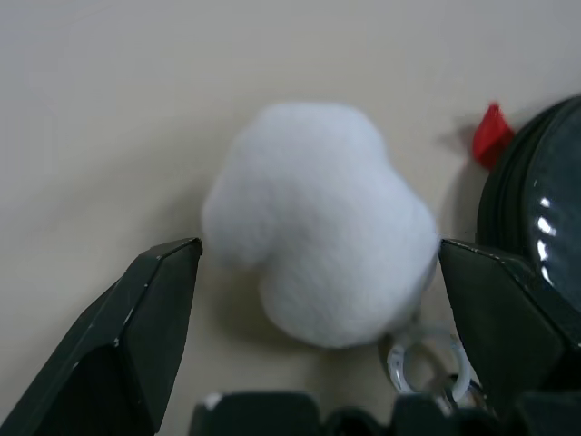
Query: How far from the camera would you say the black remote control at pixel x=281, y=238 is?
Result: Can't see any black remote control
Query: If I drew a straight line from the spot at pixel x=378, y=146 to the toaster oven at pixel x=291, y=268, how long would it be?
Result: Toaster oven not found
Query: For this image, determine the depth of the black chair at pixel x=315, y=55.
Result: No black chair in this image
Query: Give me the direct distance from the white fluffy ball at pixel x=319, y=222 to the spot at pixel x=401, y=185.
Result: 27 mm
Query: How far off is the spot at pixel x=317, y=106 from the spot at pixel x=508, y=129?
Result: 92 mm
